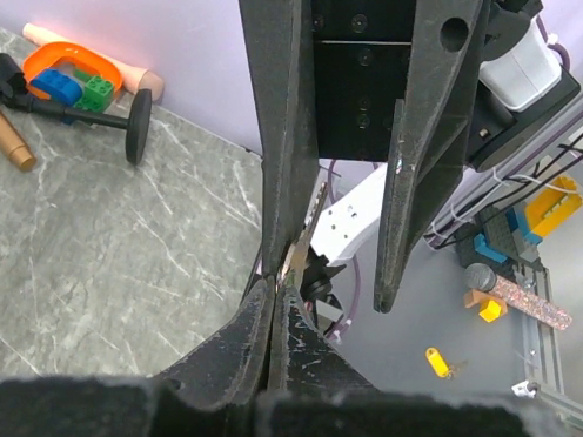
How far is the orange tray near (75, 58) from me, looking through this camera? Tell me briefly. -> Estimated at 784 mm.
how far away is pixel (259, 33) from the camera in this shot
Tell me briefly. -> The depth is 153 mm.
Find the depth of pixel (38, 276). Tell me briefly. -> 611 mm, roughly.
